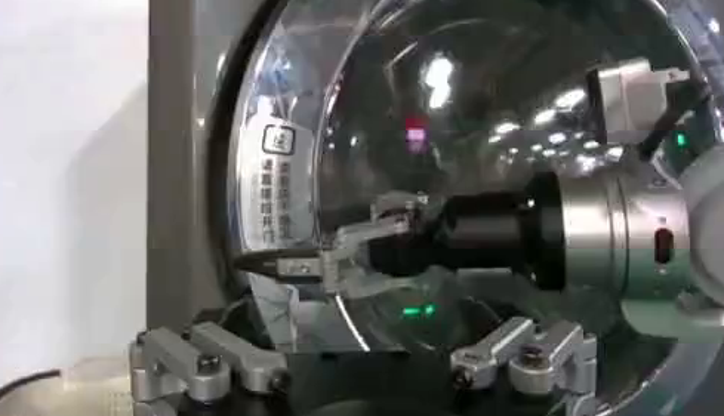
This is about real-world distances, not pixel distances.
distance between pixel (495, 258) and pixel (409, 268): 0.048 m
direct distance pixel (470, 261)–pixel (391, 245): 0.045 m
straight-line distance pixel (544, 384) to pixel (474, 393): 0.019 m
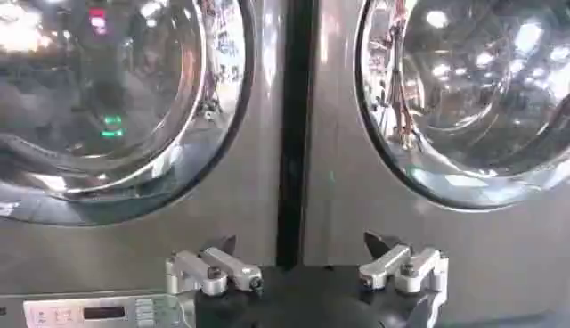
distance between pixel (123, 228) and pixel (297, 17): 0.475 m
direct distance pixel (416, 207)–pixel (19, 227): 0.712 m
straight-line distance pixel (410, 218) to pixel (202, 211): 0.401 m
